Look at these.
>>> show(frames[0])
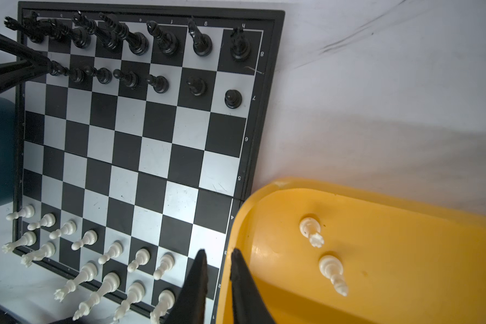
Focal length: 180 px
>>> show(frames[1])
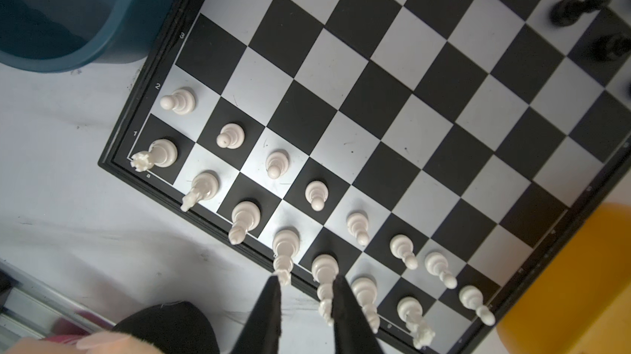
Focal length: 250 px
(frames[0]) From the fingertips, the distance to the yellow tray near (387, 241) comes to 16.9 cm.
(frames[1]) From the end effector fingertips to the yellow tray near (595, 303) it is 19.0 cm.
